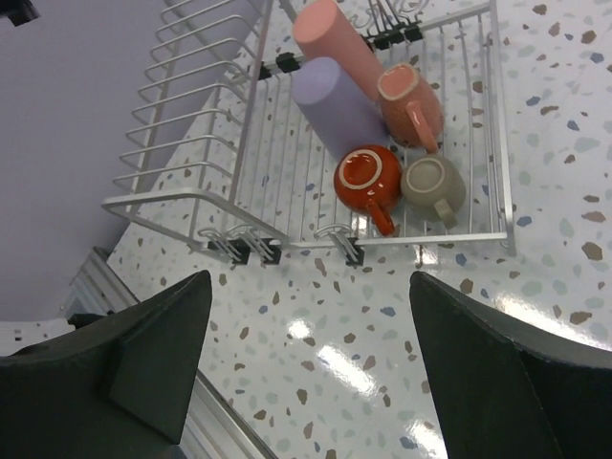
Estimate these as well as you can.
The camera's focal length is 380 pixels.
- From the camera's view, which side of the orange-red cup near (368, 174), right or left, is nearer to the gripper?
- left
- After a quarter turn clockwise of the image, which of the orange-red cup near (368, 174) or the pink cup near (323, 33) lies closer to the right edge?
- the pink cup
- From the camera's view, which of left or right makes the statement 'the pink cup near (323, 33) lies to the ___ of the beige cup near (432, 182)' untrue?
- right
